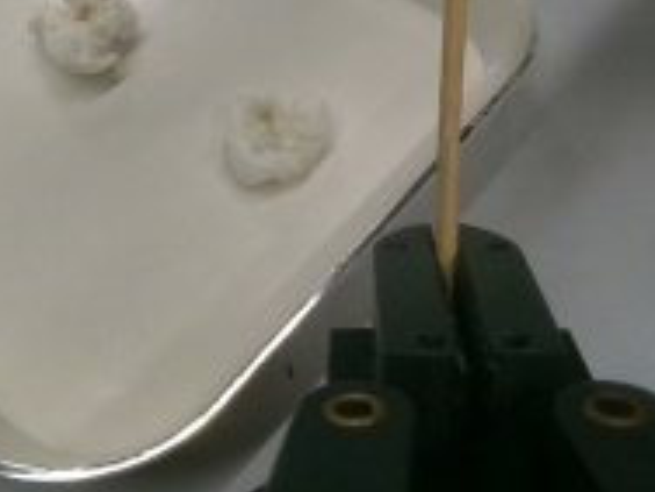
closer: the spot at pixel (238, 78) or the spot at pixel (64, 246)	the spot at pixel (64, 246)
sensor-to-spot at pixel (412, 109) distance	173mm
camera depth of the spot at pixel (520, 375)	68mm
nearer of the spot at pixel (217, 437) and the spot at pixel (489, 75)	the spot at pixel (217, 437)
measured depth of the spot at pixel (116, 263)	150mm
line length the spot at pixel (116, 263) to the spot at pixel (217, 437)	41mm
Euclidean the spot at pixel (489, 75)–the spot at pixel (238, 78)	59mm
